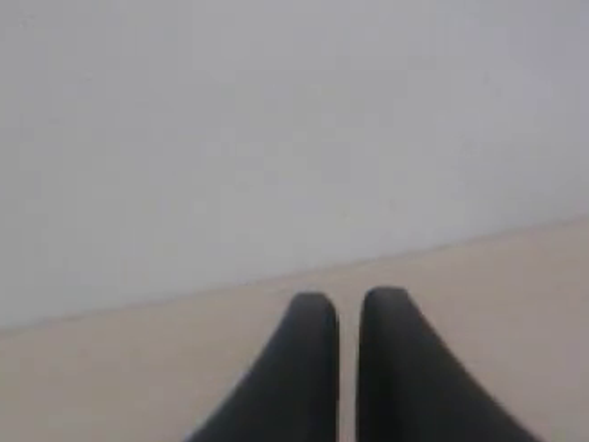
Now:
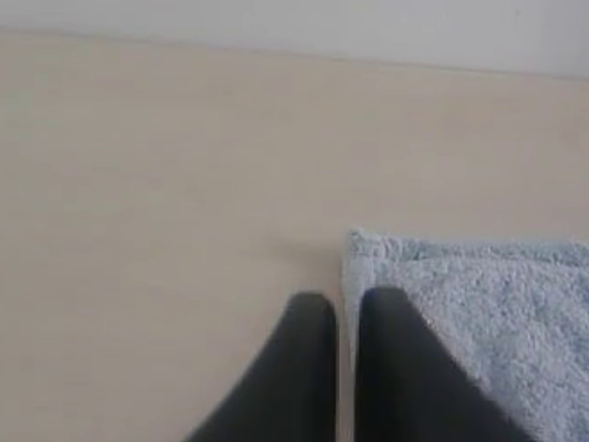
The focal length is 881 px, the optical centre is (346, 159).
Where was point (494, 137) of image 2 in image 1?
[468, 335]
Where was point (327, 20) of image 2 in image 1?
[282, 250]
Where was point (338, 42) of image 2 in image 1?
[298, 265]
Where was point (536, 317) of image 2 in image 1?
out of view
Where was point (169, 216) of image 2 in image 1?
out of view
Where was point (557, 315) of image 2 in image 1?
out of view
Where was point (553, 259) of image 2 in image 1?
out of view
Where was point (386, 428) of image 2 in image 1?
on the gripper
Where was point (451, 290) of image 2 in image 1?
out of view
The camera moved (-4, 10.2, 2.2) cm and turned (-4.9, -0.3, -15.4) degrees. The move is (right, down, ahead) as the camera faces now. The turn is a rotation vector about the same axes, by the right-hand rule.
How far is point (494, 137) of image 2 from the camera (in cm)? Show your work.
In image 1: (468, 335)
Lens distortion: small
Corrected for the turn = (468, 335) rotated by (4.9, 0.3, 15.4) degrees = (430, 285)
Parallax in y = 285 − 137 = 148 px
Pixels from centre = 285 − 159 = 126 px
Depth = (focal length × move down − pixels from centre × move ahead) / parallax = (881 × 10.2 − 126 × 2.2) / 148 = (8986.2 − 277.2) / 148 = 8709 / 148 = 58.8 cm
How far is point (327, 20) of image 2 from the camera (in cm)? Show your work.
In image 1: (282, 250)
Lens distortion: small
Corrected for the turn = (282, 250) rotated by (4.9, 0.3, 15.4) degrees = (275, 156)
Parallax in y = 156 − 20 = 136 px
Pixels from centre = 156 − 159 = -3 px
Depth = (focal length × move down − pixels from centre × move ahead) / parallax = (881 × 10.2 − (-3) × 2.2) / 136 = (8986.2 − (-6.6)) / 136 = 8992.8 / 136 = 66.1 cm
